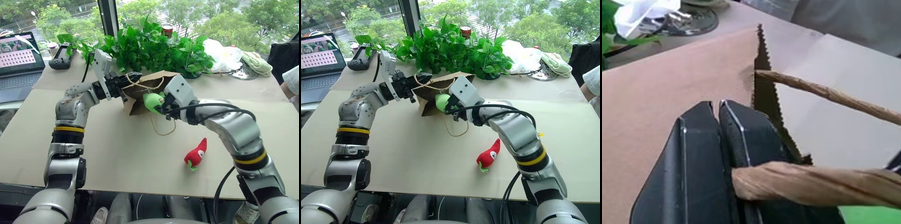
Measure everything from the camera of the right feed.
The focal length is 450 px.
Compare the surface at (699, 189) with the surface at (833, 22): which one is closer to the camera? Answer: the surface at (699, 189)
Depth check: which is nearer the camera, the surface at (692, 188) or the surface at (702, 26)? Answer: the surface at (692, 188)
Tell me how far into the scene the surface at (682, 143) sits, measured from the camera. [m] No need to be exact. Answer: 0.07 metres
Which is nearest the camera out of the surface at (786, 209) and the surface at (685, 22)? Answer: the surface at (786, 209)
